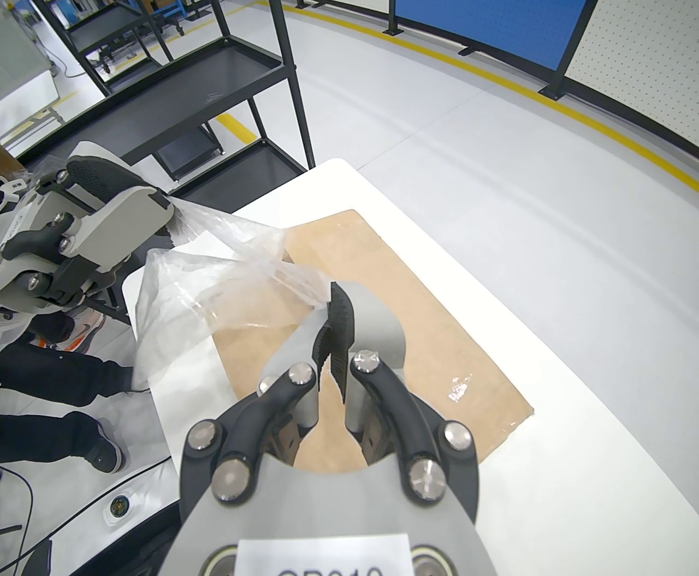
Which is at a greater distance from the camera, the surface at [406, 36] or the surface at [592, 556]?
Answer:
The surface at [406, 36]
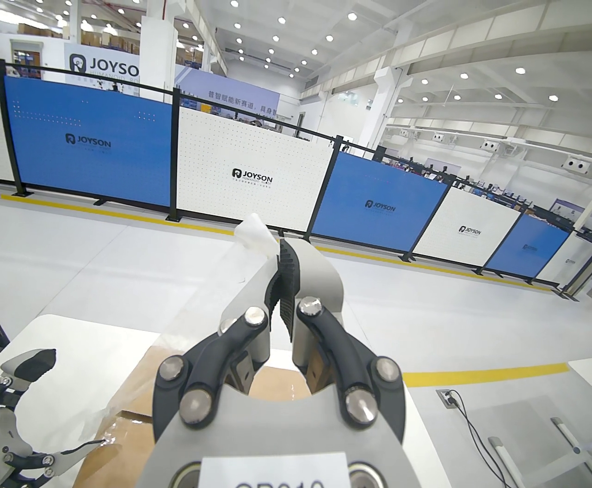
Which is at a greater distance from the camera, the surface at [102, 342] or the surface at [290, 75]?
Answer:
The surface at [290, 75]
